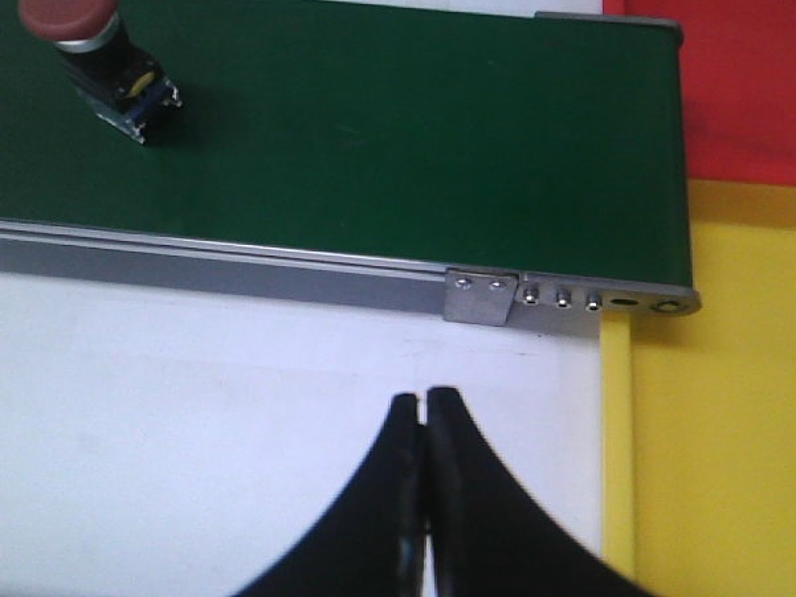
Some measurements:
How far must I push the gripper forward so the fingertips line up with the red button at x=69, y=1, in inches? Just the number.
7.0
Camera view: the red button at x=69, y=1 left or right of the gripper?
left
